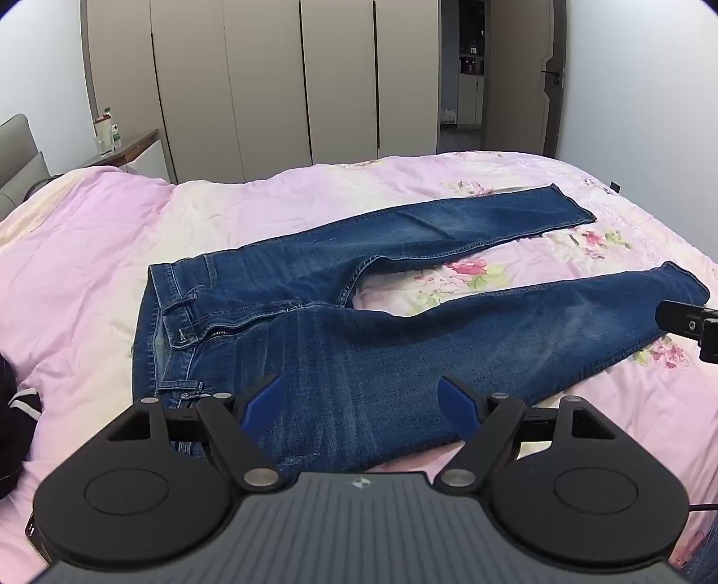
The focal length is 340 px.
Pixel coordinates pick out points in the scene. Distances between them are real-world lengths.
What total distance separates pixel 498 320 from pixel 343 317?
201 millimetres

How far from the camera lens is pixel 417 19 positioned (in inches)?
56.10

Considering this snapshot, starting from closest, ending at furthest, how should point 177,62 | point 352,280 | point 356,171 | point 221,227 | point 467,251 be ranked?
point 352,280 < point 467,251 < point 221,227 < point 356,171 < point 177,62

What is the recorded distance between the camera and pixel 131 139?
4.223ft

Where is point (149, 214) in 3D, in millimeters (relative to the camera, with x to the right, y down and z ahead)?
(-534, -210, 704)

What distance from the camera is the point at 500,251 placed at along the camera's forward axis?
21.66 inches

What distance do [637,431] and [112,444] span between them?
1.520ft

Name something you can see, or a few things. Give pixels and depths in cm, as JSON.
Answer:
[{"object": "floral duvet", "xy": [90, 234], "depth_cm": 55.5}]

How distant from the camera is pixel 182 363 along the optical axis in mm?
373

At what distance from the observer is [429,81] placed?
169.0cm

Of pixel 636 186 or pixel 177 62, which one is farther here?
pixel 636 186

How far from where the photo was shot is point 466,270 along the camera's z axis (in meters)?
0.509

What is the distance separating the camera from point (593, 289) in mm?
443

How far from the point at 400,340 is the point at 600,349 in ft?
0.894

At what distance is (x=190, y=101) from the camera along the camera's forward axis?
1413 millimetres

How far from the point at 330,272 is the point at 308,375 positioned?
0.165m

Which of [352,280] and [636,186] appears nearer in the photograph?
[352,280]

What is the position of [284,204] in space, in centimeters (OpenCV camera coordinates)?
(-17.3, -20.7, 71.0)
